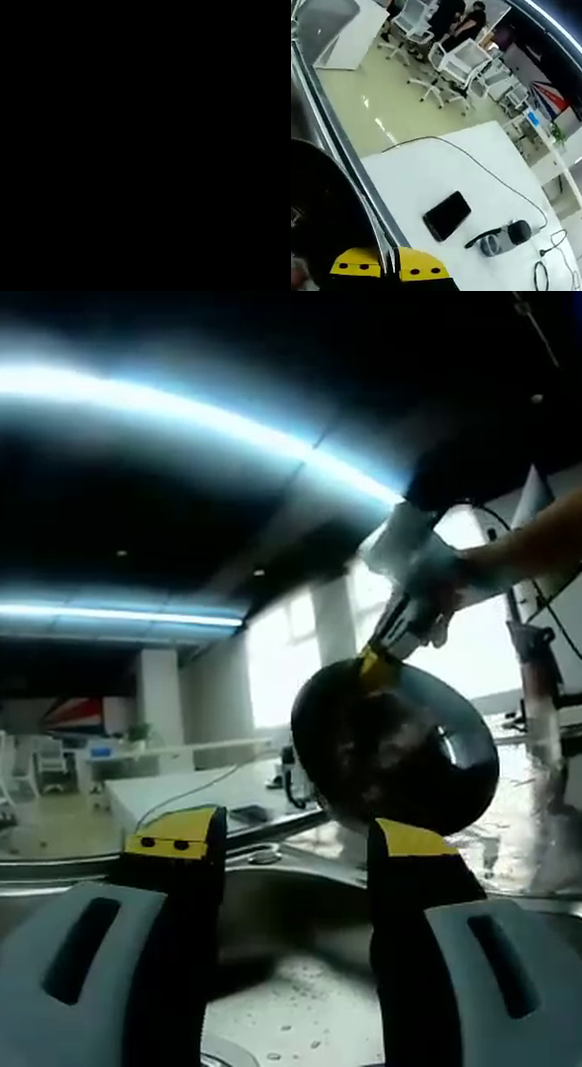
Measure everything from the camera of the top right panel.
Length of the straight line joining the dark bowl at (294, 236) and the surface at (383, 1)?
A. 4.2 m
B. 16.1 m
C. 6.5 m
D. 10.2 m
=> A. 4.2 m
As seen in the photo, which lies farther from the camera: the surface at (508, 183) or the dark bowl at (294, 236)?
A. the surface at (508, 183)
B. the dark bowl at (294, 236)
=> A. the surface at (508, 183)
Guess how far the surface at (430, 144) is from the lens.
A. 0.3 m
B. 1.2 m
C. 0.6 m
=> C. 0.6 m
